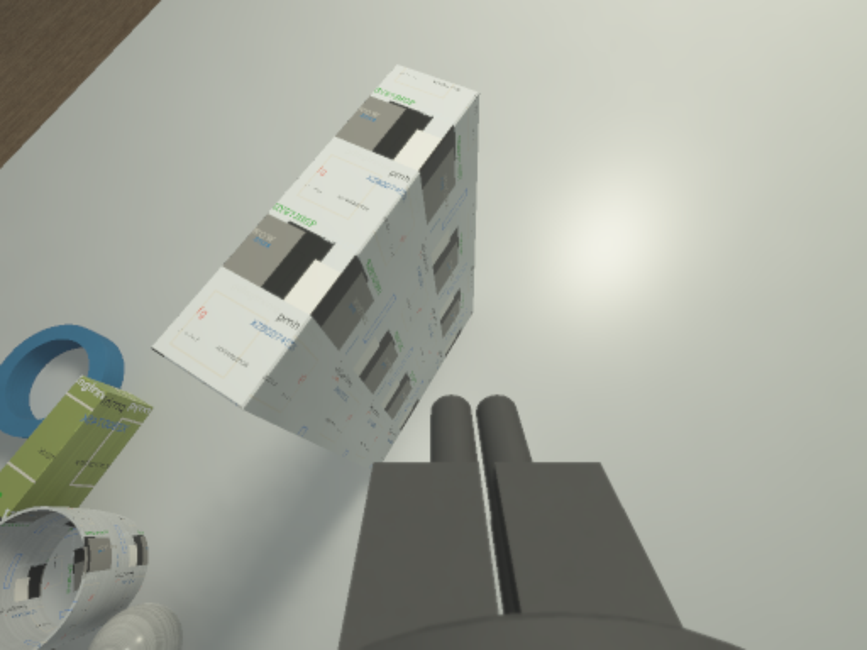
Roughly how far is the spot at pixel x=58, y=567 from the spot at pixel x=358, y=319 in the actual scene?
about 360 mm
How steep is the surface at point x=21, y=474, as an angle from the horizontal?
about 0 deg
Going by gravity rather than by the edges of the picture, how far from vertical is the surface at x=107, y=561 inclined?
about 2 deg
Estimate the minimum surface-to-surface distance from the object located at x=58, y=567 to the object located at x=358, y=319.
about 160 mm
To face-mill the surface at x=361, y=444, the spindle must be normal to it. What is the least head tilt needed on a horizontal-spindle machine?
about 0 deg
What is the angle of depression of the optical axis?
about 66 deg
